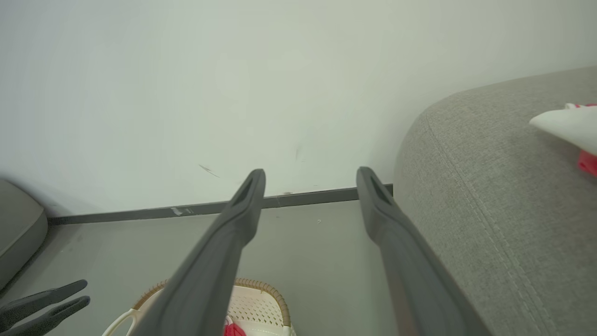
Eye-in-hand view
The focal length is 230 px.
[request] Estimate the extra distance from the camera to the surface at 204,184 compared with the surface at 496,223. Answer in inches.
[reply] About 19.4 inches.
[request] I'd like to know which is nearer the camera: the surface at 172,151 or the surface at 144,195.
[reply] The surface at 172,151.
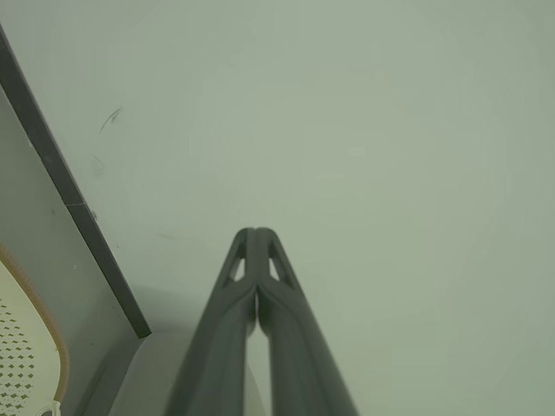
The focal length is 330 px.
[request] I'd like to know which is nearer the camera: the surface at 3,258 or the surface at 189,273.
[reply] The surface at 3,258.
